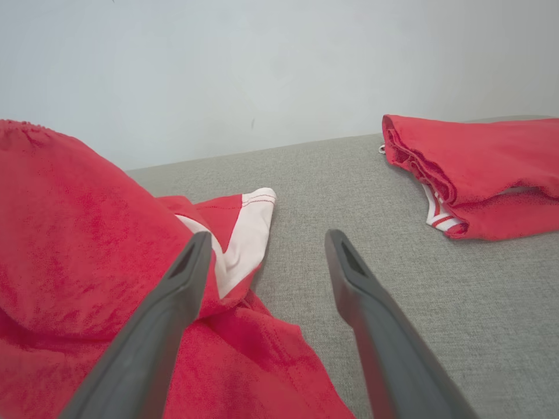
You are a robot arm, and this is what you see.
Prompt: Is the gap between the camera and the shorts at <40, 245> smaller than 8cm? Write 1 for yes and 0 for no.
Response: 0

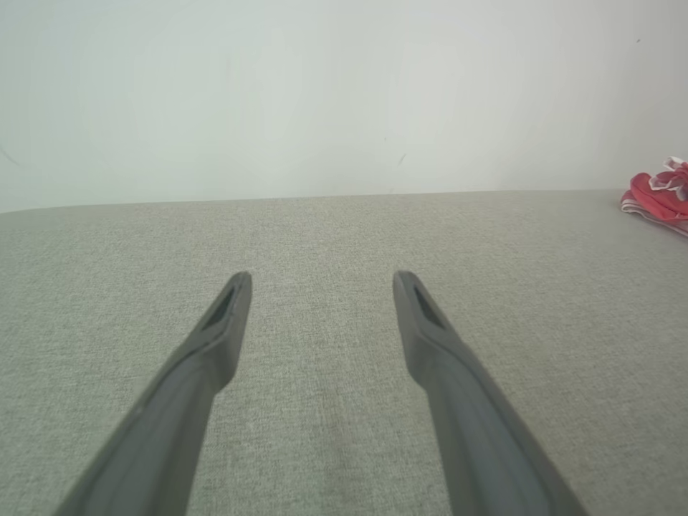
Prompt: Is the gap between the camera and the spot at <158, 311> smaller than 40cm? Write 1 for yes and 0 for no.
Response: 1

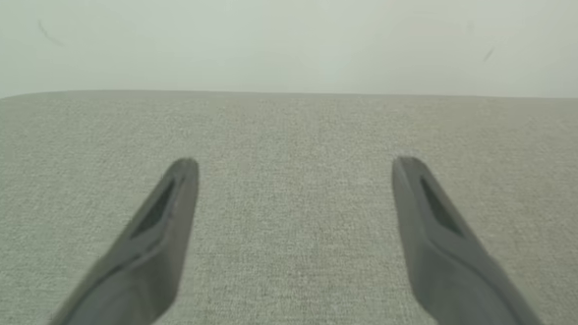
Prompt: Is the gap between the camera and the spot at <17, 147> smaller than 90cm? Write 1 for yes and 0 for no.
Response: 1

